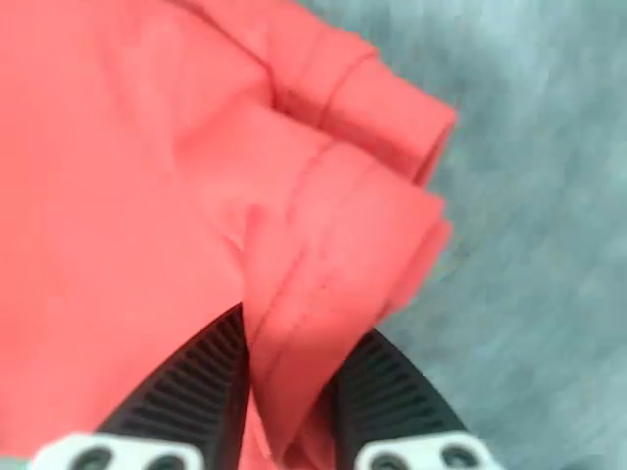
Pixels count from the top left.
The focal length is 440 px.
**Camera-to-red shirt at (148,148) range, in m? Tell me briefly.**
Close to 0.13 m.

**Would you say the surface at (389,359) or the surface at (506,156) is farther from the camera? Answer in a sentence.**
The surface at (506,156) is more distant.

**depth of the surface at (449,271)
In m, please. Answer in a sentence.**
It's roughly 0.16 m from the lens.

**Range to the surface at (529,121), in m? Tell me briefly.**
Roughly 0.14 m.

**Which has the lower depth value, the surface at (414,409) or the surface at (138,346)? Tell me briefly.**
The surface at (414,409).

